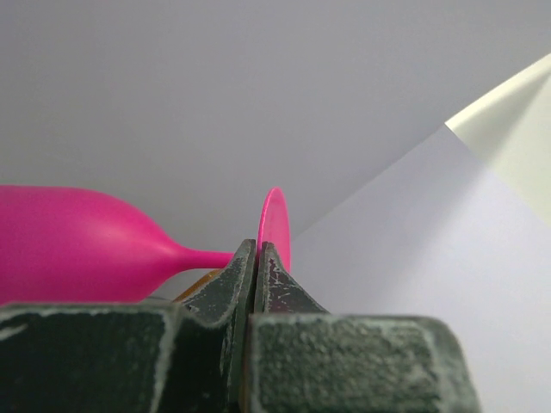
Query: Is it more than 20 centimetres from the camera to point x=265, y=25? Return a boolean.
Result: true
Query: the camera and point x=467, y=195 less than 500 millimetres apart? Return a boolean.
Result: false
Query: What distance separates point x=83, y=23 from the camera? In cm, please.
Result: around 34.6 centimetres
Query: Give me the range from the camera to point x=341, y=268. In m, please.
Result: around 0.901 metres
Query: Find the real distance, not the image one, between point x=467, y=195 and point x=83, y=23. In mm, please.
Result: around 826 millimetres
